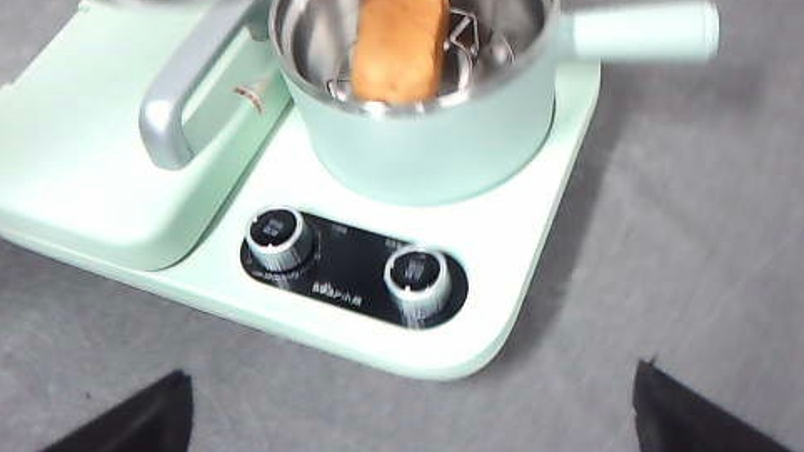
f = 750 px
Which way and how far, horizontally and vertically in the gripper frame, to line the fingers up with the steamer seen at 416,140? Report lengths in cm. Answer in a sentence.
It's 0.2 centimeters right and 3.2 centimeters down in the gripper's frame.

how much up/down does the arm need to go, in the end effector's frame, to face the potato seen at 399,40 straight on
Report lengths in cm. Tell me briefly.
Target offset 1.4 centimeters up.

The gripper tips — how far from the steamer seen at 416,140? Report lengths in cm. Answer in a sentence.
Distance is 26.6 centimeters.

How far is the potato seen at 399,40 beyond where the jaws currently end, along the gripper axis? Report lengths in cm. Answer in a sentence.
It's 29.6 centimeters.

